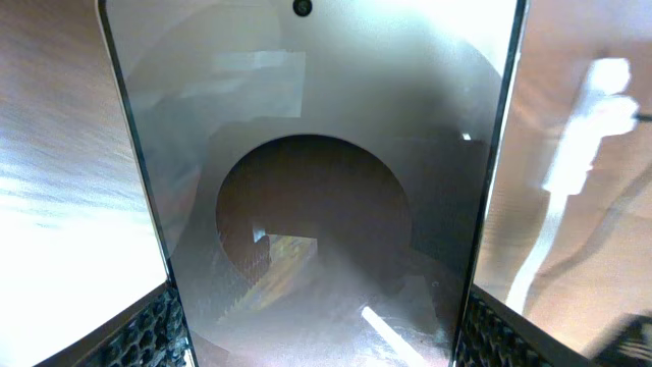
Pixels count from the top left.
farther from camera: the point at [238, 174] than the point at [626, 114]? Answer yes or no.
No

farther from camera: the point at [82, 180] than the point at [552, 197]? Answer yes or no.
No

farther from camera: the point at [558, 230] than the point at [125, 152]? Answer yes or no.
Yes

